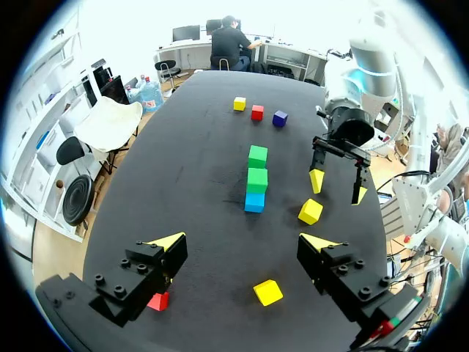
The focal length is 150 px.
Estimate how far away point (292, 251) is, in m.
0.233
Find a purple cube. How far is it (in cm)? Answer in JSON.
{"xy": [279, 121], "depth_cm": 38.6}
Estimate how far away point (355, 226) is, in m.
0.254
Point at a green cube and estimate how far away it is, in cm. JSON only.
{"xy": [258, 182], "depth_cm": 23.2}
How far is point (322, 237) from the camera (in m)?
0.245
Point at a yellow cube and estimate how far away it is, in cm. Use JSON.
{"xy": [267, 291], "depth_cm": 17.3}
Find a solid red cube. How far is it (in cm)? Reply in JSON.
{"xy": [258, 109], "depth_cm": 38.6}
